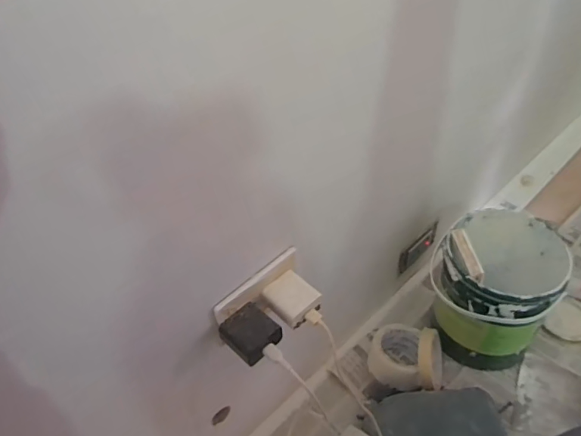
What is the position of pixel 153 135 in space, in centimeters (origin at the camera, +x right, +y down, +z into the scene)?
(-10.0, -6.0, 33.6)

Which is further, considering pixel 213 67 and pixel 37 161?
pixel 213 67

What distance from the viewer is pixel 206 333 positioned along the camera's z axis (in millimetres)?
508

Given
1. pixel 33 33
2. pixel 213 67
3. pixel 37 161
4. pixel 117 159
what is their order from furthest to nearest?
pixel 213 67 > pixel 117 159 > pixel 37 161 > pixel 33 33

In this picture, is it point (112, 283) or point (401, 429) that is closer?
point (112, 283)

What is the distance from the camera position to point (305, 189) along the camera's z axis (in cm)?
51.2

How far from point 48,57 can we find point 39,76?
0.01 m

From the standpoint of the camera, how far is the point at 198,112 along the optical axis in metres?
0.36

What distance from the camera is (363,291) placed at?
0.80 m

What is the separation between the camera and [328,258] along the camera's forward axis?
2.081ft

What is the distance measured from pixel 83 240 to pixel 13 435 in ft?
1.08

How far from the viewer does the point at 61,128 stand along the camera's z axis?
0.28 m

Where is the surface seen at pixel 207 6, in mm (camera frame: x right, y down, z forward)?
(-61, -155, 339)

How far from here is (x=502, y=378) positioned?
78.1 centimetres

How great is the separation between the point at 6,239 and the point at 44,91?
0.336 feet

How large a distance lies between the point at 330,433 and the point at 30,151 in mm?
624

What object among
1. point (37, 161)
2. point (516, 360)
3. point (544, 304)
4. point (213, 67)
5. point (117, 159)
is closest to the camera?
point (37, 161)

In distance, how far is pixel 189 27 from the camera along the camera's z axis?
334mm

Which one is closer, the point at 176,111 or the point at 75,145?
the point at 75,145

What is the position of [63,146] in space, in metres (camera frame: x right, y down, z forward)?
(-0.142, -0.044, 0.289)

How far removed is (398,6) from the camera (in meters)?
0.46

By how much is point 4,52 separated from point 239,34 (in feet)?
0.56

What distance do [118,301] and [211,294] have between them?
10.4 centimetres
